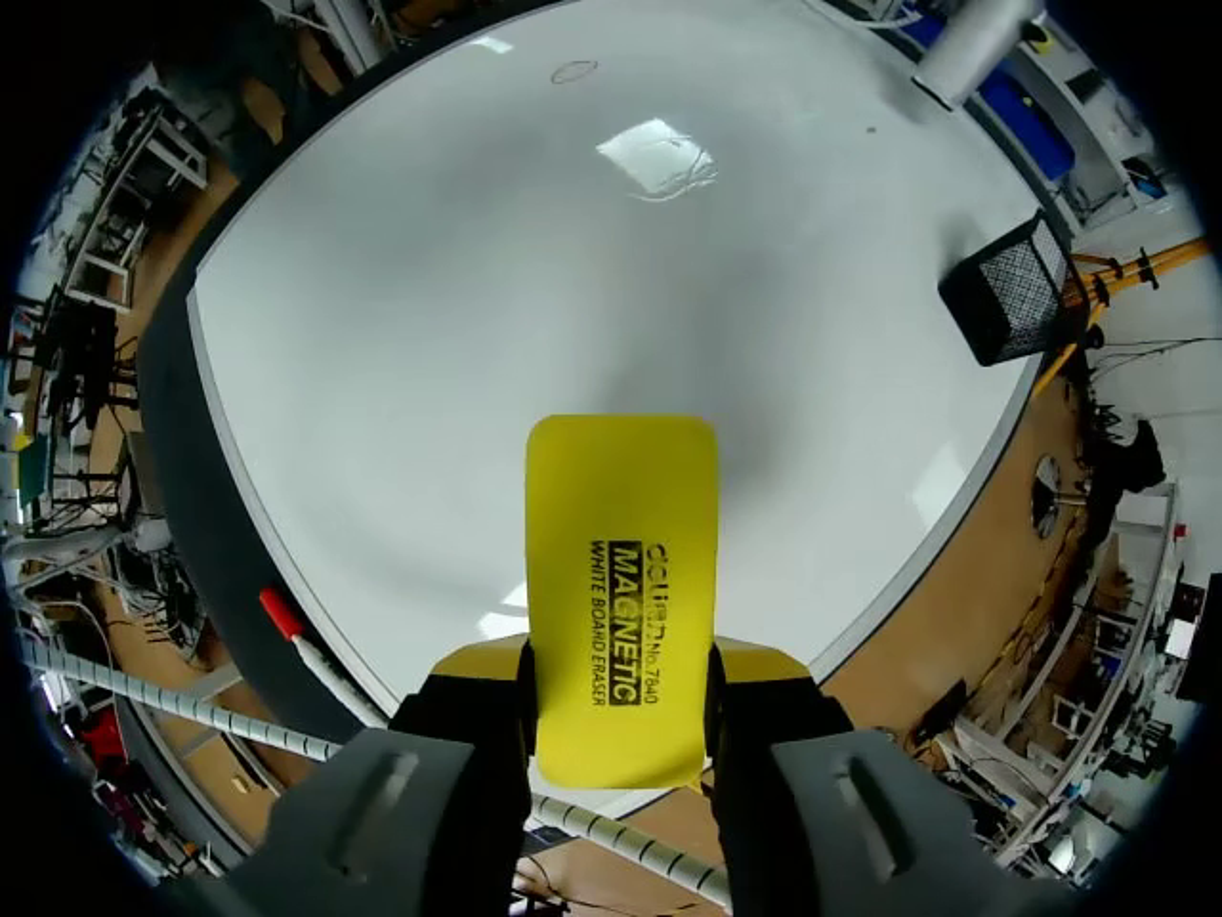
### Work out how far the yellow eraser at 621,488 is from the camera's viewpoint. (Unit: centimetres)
9.2 cm.

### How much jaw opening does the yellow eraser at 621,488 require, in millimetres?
43 mm.

